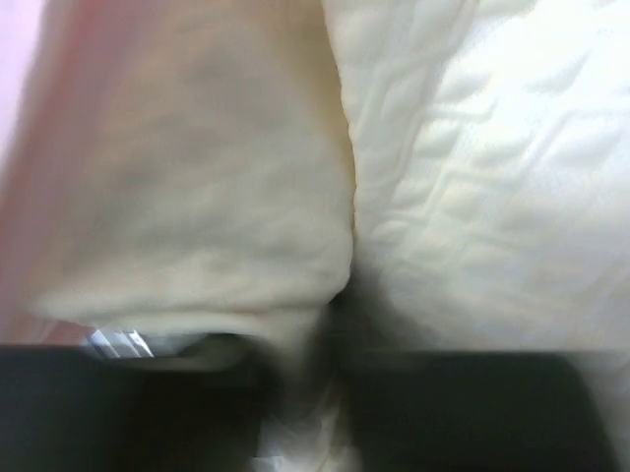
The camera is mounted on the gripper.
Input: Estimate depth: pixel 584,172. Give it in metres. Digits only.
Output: 0.074
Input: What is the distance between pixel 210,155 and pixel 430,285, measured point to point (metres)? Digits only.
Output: 0.064
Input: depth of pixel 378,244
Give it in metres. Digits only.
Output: 0.097
